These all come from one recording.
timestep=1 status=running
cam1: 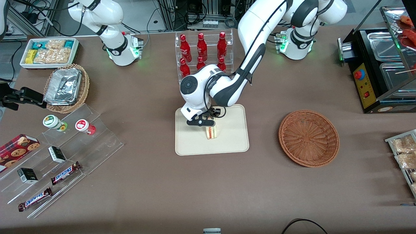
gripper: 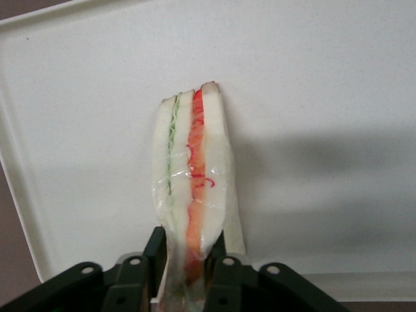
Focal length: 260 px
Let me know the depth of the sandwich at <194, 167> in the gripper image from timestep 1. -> 152mm
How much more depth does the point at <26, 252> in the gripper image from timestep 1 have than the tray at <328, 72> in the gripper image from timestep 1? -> 91mm
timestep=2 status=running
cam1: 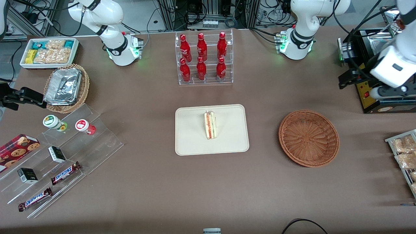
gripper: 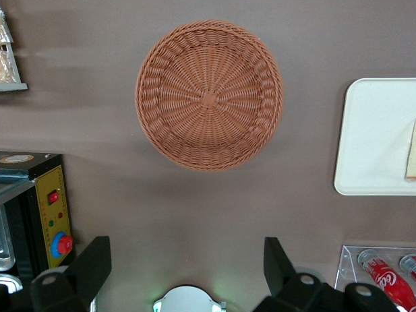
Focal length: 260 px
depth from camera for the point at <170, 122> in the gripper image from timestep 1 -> 177mm
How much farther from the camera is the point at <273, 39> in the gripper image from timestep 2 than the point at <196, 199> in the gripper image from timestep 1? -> 389mm
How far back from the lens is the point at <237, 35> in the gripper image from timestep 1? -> 193mm
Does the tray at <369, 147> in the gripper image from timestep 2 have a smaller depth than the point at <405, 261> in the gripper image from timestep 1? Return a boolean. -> false
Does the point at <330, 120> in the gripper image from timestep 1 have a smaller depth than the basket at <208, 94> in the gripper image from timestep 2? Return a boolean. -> true
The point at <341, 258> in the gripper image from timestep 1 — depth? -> 214mm
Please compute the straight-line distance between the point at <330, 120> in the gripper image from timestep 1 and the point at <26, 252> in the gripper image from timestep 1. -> 325mm
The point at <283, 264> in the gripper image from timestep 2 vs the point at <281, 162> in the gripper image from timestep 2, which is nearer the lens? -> the point at <283, 264> in the gripper image from timestep 2
